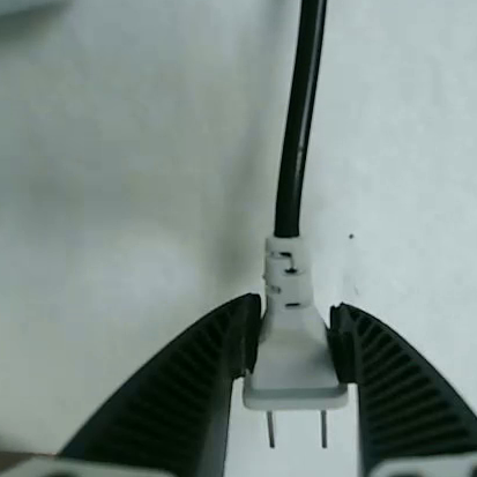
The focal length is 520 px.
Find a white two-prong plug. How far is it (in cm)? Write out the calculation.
Pixel: (295, 375)
Edge pixels: (294, 409), (298, 239)
Size in the image = √((298 − 294)² + (409 − 239)²) = 170 px
Real size ≈ 3.9 cm
Distance = focal length × real size ÷ size in the image = 520 × 3.9 ÷ 170 = 11.9 cm
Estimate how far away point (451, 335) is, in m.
0.155
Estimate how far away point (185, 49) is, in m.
0.121
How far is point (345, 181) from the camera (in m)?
0.135
